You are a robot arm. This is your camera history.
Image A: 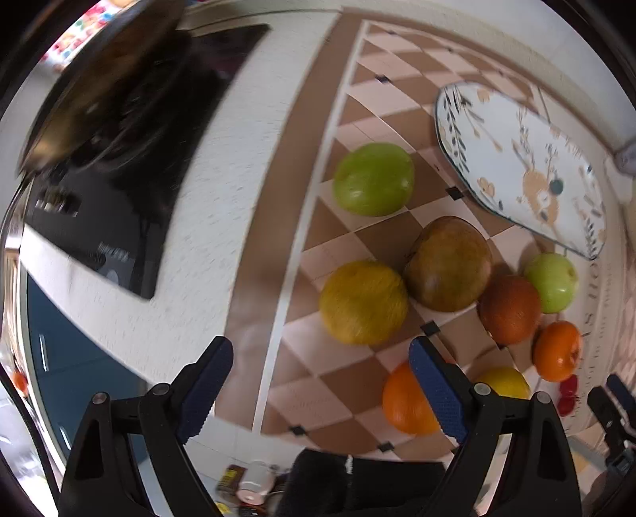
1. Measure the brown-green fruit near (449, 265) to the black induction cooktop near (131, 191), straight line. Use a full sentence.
Between the brown-green fruit near (449, 265) and the black induction cooktop near (131, 191), the distance is 289 mm.
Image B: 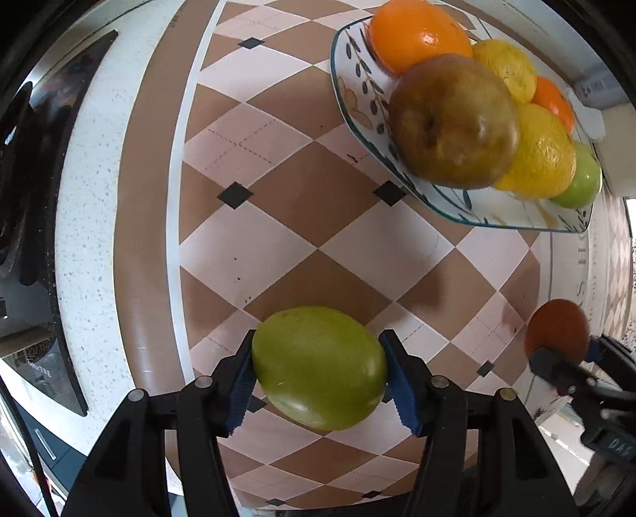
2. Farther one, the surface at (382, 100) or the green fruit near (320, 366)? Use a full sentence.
In this photo, of the surface at (382, 100) and the green fruit near (320, 366), the more distant one is the surface at (382, 100).
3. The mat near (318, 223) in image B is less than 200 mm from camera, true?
yes
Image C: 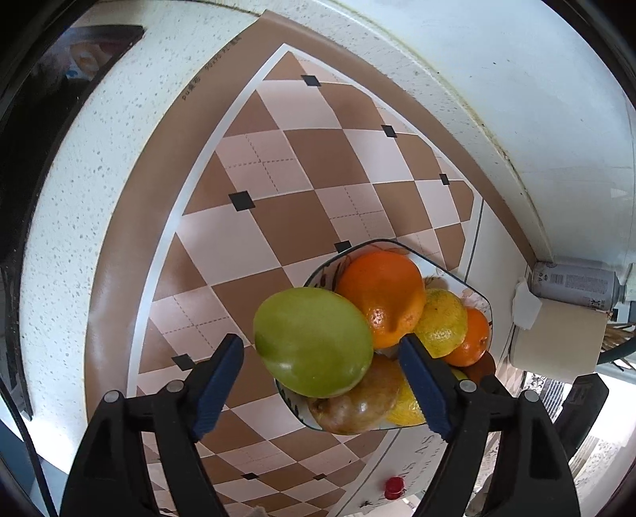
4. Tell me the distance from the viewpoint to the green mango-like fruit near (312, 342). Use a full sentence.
The z-distance from the camera to the green mango-like fruit near (312, 342) is 93 mm.
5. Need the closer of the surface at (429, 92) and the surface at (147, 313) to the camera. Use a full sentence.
Looking at the surface at (429, 92) and the surface at (147, 313), what sits nearer the lens is the surface at (147, 313).
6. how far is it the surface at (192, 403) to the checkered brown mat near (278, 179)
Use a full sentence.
The distance of the surface at (192, 403) from the checkered brown mat near (278, 179) is about 141 mm.
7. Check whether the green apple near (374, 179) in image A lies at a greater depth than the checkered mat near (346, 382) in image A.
no
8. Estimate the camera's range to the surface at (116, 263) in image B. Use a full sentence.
Along the camera's viewing axis, the surface at (116, 263) in image B is 110 mm out.
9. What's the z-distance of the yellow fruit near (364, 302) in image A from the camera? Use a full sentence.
The z-distance from the camera to the yellow fruit near (364, 302) in image A is 131 mm.
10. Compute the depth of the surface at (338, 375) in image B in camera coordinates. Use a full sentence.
The surface at (338, 375) in image B appears at a camera distance of 77 mm.
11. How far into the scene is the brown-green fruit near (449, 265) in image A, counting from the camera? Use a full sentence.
In camera coordinates, the brown-green fruit near (449, 265) in image A has a depth of 115 mm.
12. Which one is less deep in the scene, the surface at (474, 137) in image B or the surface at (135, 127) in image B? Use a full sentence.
Weighing the surface at (474, 137) in image B against the surface at (135, 127) in image B for camera distance, the nearer is the surface at (474, 137) in image B.
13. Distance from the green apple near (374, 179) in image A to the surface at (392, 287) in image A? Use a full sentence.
The Euclidean distance from the surface at (392, 287) in image A to the green apple near (374, 179) in image A measures 63 mm.
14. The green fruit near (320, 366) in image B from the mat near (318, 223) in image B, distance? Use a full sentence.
The direct distance between the green fruit near (320, 366) in image B and the mat near (318, 223) in image B works out to 70 mm.
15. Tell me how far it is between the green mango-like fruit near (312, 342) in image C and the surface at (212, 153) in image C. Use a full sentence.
From the green mango-like fruit near (312, 342) in image C to the surface at (212, 153) in image C it is 133 mm.
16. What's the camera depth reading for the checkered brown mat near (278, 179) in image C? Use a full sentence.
The scene depth at the checkered brown mat near (278, 179) in image C is 156 mm.
